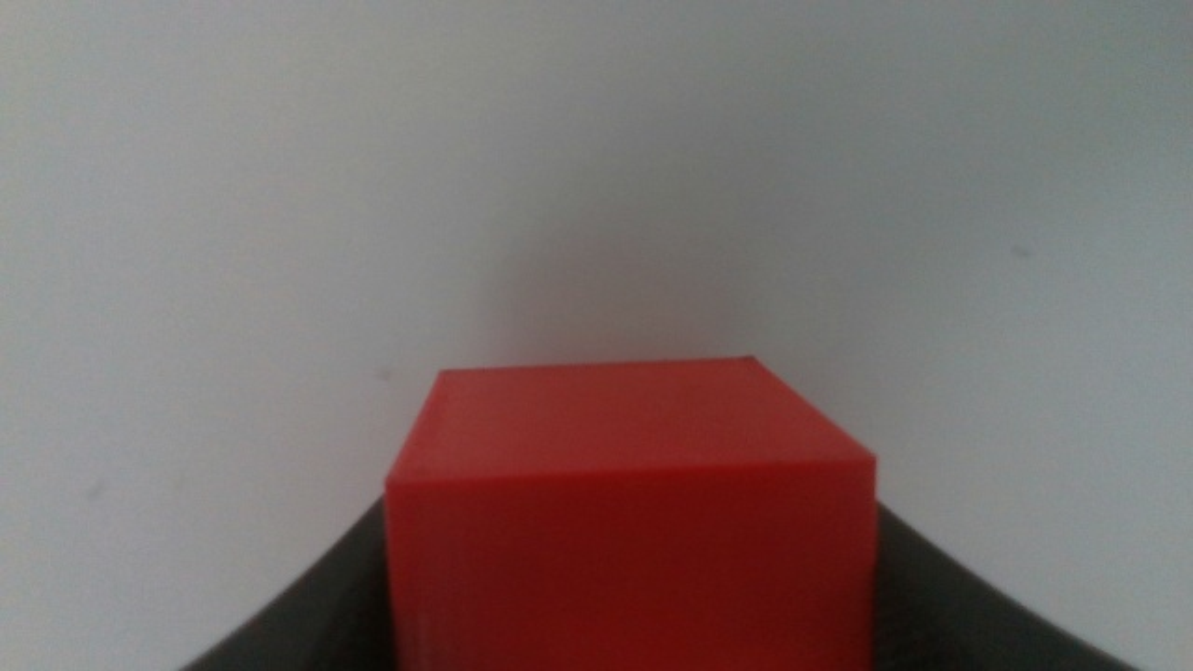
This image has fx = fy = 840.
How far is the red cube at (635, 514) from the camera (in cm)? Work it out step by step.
Actual size ≈ 5.4 cm
Endpoints: (386, 514), (875, 514)
Apparent size = 875 - 386 = 489 px
Distance = focal length · actual size / apparent size = 840 · 5.4 / 489 = 9.3 cm
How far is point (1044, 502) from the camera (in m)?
0.17
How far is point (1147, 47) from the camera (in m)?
0.16
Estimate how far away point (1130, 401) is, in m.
0.17
